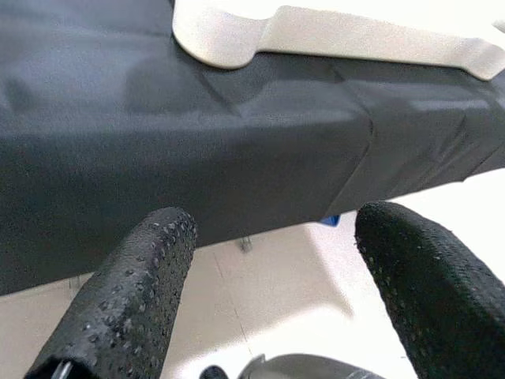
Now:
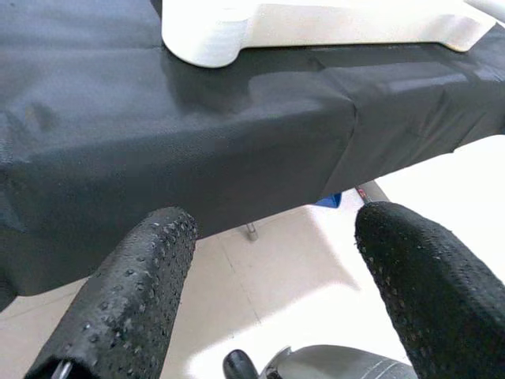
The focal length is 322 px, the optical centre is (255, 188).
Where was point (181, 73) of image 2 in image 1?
[187, 69]
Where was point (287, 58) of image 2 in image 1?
[303, 64]
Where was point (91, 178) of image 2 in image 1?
[73, 172]
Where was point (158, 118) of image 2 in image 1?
[155, 112]
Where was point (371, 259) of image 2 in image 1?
on the gripper
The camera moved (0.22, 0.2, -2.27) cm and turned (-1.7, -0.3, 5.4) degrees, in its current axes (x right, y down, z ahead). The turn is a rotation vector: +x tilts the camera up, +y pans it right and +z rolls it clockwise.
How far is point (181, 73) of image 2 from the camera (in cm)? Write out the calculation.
In image 1: (187, 69)
Lens distortion: small
Without the rotation = (187, 69) rotated by (1.7, 0.3, -5.4) degrees = (177, 65)
Parallax in y = 65 − 73 = -8 px, too small to triangulate
Estimated depth ≈ 22.9 cm
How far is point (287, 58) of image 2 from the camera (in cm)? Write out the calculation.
In image 1: (303, 64)
Lens distortion: small
Without the rotation = (303, 64) rotated by (1.7, 0.3, -5.4) degrees = (293, 49)
Parallax in y = 49 − 58 = -9 px, too small to triangulate
Estimated depth ≈ 28.0 cm
